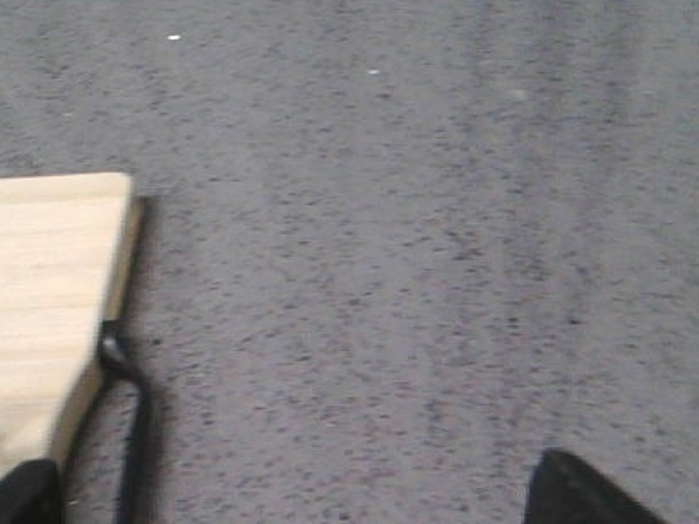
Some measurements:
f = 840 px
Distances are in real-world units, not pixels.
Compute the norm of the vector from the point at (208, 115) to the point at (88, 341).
About 0.160 m, straight-line.
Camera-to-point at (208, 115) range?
Depth: 0.401 m.
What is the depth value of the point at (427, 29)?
About 0.445 m from the camera.
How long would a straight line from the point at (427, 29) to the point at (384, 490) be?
About 0.273 m.
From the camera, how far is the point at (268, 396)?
Approximately 0.278 m.
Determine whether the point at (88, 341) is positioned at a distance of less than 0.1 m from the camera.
no
